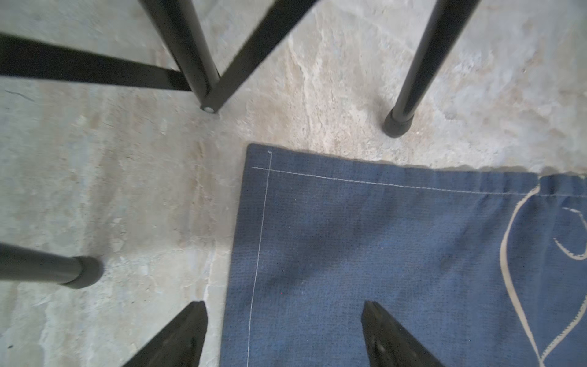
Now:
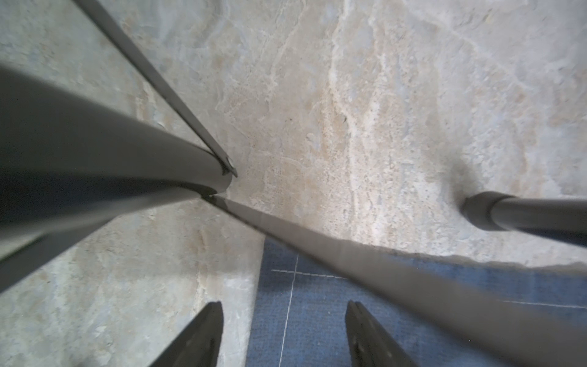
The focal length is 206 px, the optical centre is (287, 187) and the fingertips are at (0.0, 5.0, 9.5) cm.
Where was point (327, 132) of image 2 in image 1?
[289, 76]
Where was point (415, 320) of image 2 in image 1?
[358, 205]
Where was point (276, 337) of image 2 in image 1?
[256, 221]
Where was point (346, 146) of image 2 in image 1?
[302, 86]
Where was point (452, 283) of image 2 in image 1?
[381, 177]
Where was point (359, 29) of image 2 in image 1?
[306, 14]
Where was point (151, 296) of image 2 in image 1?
[160, 193]
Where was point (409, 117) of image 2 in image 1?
[342, 68]
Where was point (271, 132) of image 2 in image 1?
[251, 75]
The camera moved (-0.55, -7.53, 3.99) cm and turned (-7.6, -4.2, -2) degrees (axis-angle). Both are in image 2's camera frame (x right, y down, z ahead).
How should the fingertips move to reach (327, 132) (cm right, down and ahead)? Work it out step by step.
Match in image 1: (289, 76)
Lens distortion: small
With the camera's turn undone = (289, 76) rotated by (7.6, 4.2, 2) degrees = (310, 38)
Shift in y = 38 - 132 = -94 px
Pixels from centre = 38 - 187 = -149 px
Depth = (focal length * move down - pixels from centre * move ahead) / shift = (206 * (-7.53) - (-149) * 3.99) / (-94) = (-1551.18 - (-594.51)) / (-94) = -956.67 / (-94) = 10.2 cm
Right of the camera = (x - centre x) * depth / focal length = (327 - 287) * 10.2 / 206 = 2.0 cm
Down from the camera = (y - centre y) * depth / focal length = (132 - 187) * 10.2 / 206 = -2.7 cm
From the fingertips = (right, down, depth) - fingertips = (2.0, -2.7, 10.2) - (0.0, 5.0, 9.5) = (2.0, -7.7, 0.7) cm
Is that point where the fingertips would close? no
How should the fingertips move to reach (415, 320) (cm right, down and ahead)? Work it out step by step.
Match in image 1: (358, 205)
Lens distortion: small
With the camera's turn undone = (358, 205) rotated by (7.6, 4.2, 2) degrees = (375, 181)
Shift in y = 181 - 320 = -139 px
Pixels from centre = 181 - 187 = -6 px
Depth = (focal length * move down - pixels from centre * move ahead) / shift = (206 * (-7.53) - (-6) * 3.99) / (-139) = (-1551.18 - (-23.94)) / (-139) = -1527.24 / (-139) = 11.0 cm
Right of the camera: about 6.8 cm
Down from the camera: about 6.7 cm
From the fingertips = (right, down, depth) - fingertips = (6.8, 6.7, 11.0) - (0.0, 5.0, 9.5) = (6.8, 1.7, 1.5) cm
Is that point where the fingertips would close? no
